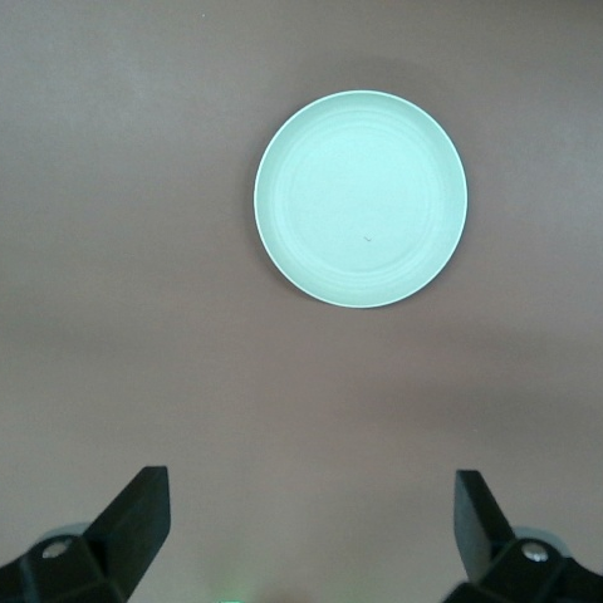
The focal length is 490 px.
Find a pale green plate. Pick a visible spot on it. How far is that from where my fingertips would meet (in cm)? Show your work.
Where the fingertips would meet: at (316, 480), depth ≈ 16.4 cm
Pale green plate: at (359, 199), depth ≈ 53.4 cm
Forward = object depth - fingertip depth = 53.4 - 16.4 = 37.0 cm
Right of the fingertips ≈ 2.3 cm
Down from the fingertips ≈ -17.4 cm
Total distance = √(forward² + right² + down²) = √(37.0² + 2.3² + (-17.4)²) = 41.0 cm
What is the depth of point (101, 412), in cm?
58.3
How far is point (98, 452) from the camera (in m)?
0.595
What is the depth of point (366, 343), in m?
0.577
